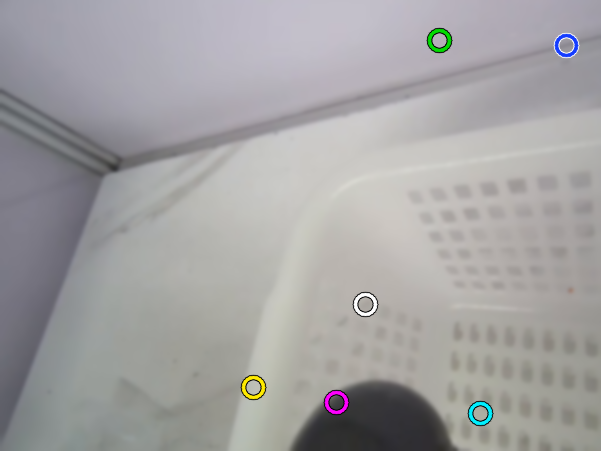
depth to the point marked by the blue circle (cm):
24.1
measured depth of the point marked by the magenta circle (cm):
8.5
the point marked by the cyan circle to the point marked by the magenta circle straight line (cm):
15.2
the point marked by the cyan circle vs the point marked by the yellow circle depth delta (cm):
2.8
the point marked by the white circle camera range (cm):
19.6
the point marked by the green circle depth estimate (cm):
28.8
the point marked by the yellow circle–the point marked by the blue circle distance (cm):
27.0
